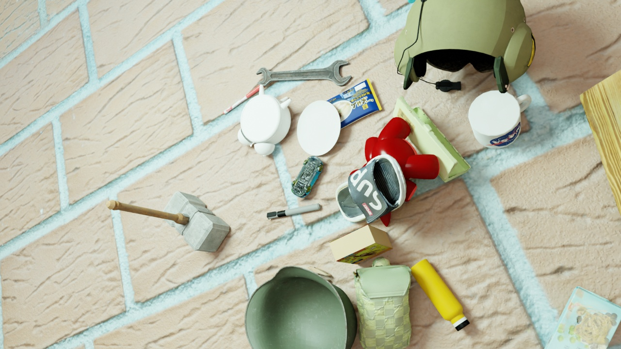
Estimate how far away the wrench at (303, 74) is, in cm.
115.1
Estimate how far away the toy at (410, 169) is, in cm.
93.9
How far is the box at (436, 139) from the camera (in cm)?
92.3
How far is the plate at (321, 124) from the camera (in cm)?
108.5
